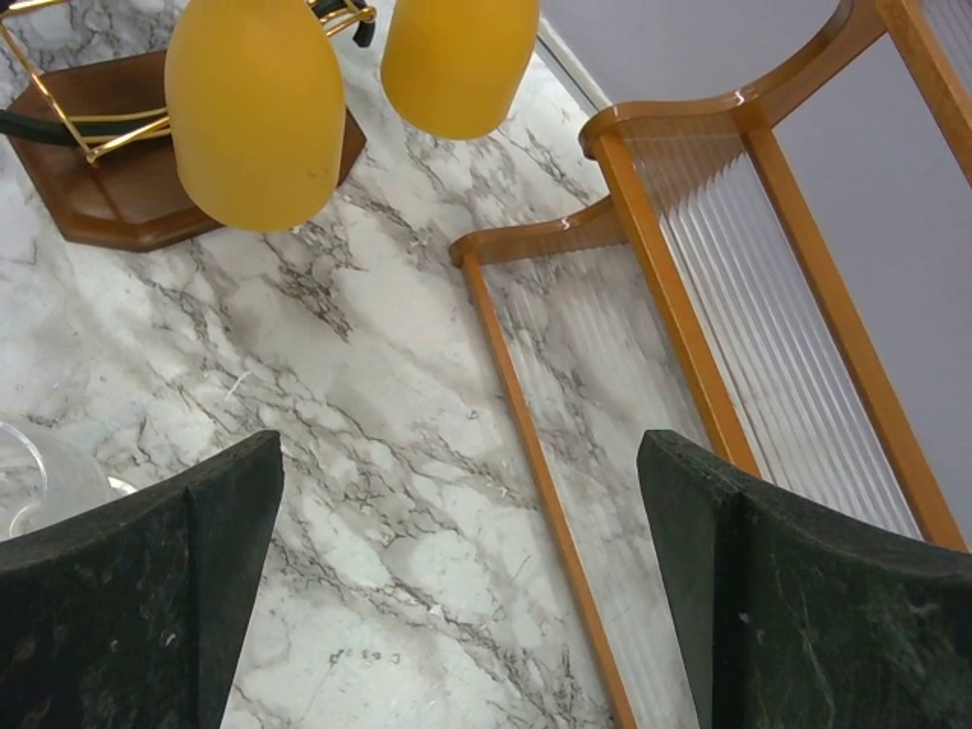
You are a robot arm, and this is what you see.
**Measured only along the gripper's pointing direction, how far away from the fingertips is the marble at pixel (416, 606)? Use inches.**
1.7 in.

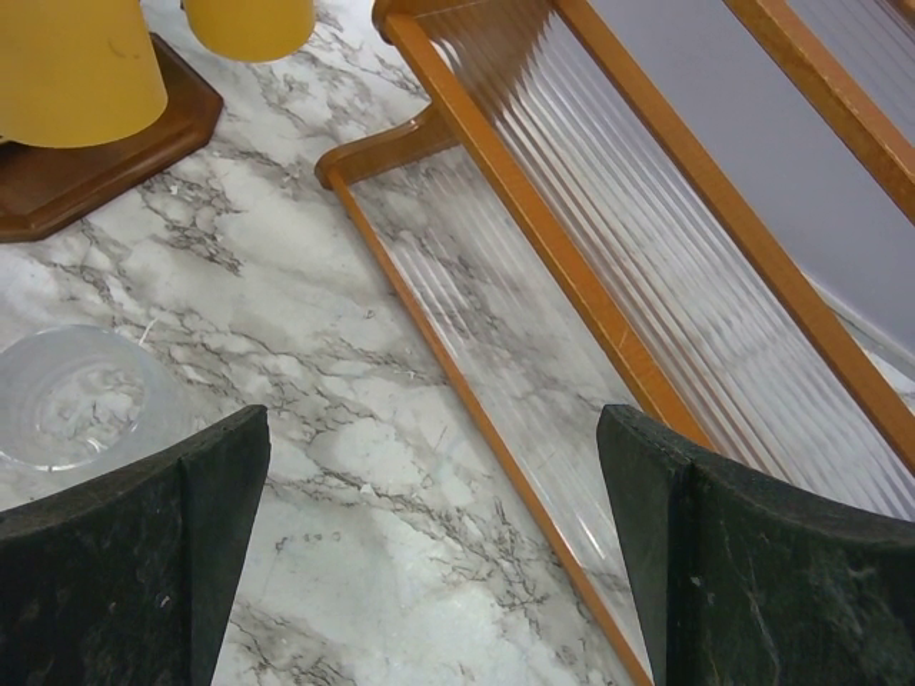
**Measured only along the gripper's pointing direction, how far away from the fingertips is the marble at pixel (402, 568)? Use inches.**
1.8 in.

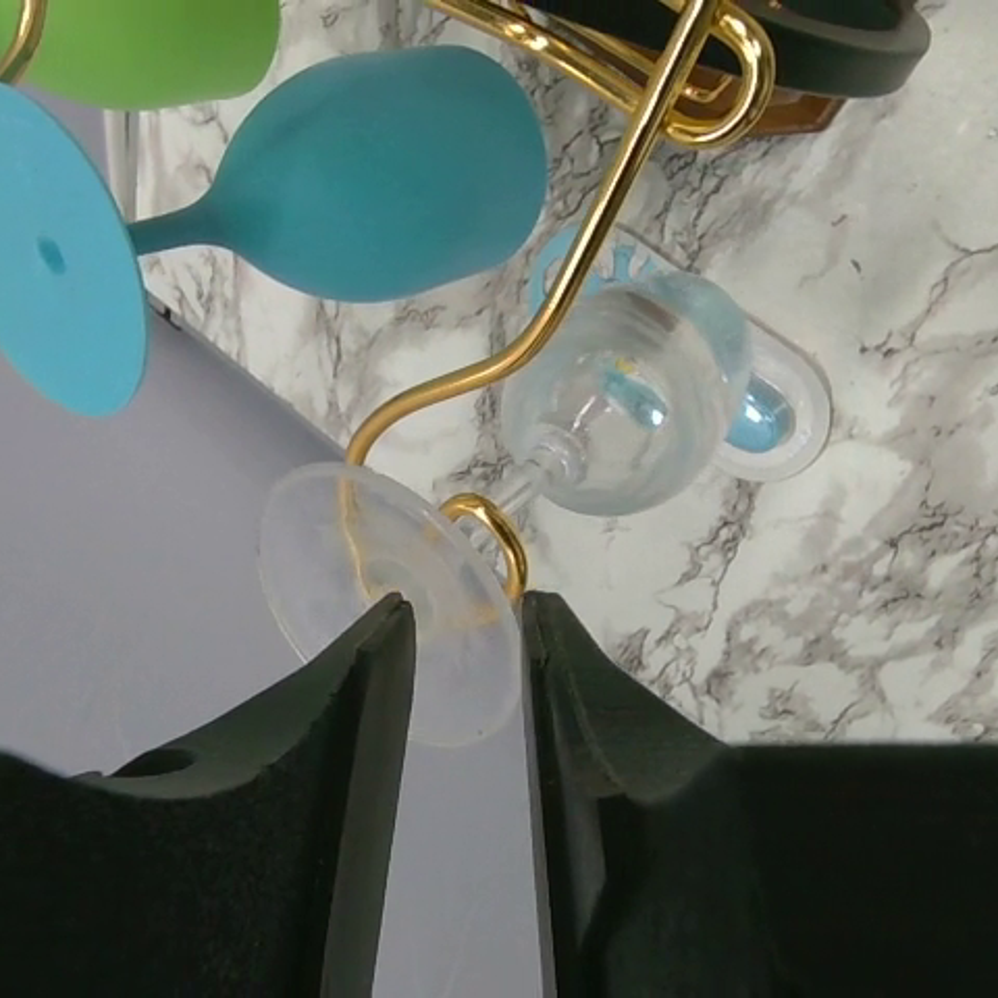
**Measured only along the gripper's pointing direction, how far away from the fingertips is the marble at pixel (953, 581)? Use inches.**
5.0 in.

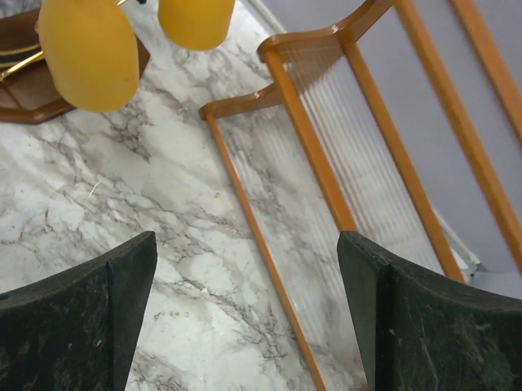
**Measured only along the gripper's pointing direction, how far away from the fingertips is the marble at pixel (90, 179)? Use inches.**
7.7 in.

